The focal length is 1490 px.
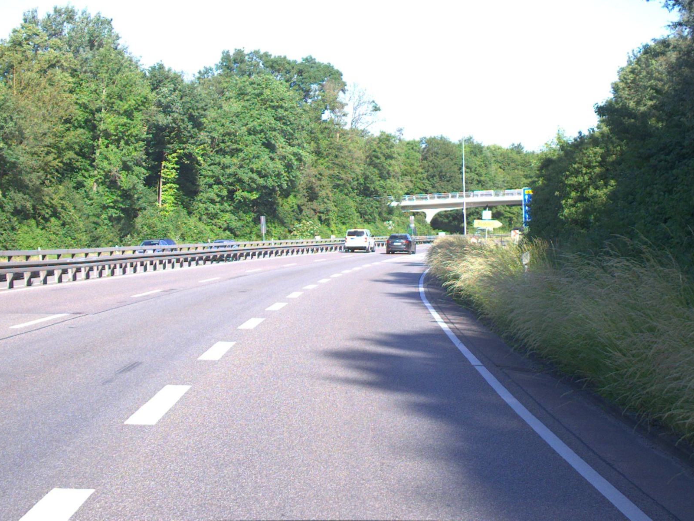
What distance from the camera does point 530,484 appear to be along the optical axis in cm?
938

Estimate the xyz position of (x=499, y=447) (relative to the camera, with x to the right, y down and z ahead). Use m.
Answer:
(1.13, 1.38, 11.08)

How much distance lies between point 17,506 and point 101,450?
222cm

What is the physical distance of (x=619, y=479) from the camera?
959cm

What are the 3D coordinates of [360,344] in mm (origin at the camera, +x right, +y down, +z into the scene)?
(195, 1169, 20966)

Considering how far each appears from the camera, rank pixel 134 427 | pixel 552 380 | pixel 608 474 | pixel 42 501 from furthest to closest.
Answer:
pixel 552 380, pixel 134 427, pixel 608 474, pixel 42 501

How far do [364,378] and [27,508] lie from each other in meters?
8.19

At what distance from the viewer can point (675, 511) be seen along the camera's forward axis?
27.9 feet

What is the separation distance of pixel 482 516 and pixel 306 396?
20.0 feet

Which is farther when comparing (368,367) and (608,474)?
(368,367)

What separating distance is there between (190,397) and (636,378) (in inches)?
163

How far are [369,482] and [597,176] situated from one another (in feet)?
140

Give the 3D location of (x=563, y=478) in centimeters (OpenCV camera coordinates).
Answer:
(138, 138, 952)

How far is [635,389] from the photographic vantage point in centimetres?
1251

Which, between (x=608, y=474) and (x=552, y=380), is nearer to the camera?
(x=608, y=474)

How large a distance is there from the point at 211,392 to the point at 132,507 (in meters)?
6.13

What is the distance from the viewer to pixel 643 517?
8.33m

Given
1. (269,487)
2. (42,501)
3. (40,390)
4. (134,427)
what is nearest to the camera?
(42,501)

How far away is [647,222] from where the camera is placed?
33.7 metres

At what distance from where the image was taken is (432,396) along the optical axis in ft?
47.2

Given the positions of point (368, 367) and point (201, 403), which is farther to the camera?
point (368, 367)

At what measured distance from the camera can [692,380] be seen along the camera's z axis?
30.0ft

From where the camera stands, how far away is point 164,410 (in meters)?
13.0
